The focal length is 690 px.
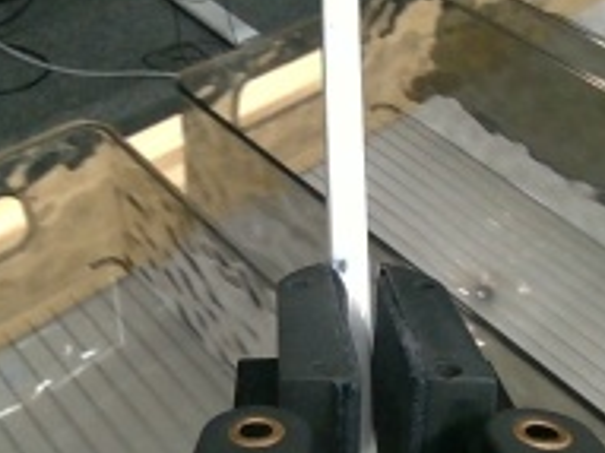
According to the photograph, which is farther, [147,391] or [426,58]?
[426,58]

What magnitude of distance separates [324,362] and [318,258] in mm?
179

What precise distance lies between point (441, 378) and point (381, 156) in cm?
30.6

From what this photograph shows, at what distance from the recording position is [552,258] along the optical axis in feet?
1.10

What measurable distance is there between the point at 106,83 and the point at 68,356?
1.34 m

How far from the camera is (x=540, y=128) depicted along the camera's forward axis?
1.163ft

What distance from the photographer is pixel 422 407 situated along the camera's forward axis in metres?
0.08

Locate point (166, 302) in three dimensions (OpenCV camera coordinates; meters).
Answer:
(-0.058, 0.033, 0.291)

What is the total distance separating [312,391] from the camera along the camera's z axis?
7.7 cm

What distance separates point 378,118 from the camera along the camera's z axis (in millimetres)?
395

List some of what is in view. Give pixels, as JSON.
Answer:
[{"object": "chopstick", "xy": [343, 137]}]

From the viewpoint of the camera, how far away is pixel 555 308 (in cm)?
31.3

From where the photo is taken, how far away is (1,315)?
0.880 feet

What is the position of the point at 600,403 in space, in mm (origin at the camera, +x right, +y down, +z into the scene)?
(123, 74, 281)

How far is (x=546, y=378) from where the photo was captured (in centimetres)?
19.8

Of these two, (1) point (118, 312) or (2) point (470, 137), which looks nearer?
(1) point (118, 312)

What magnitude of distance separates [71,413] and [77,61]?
4.737ft

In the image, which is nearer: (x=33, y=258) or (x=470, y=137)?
(x=33, y=258)
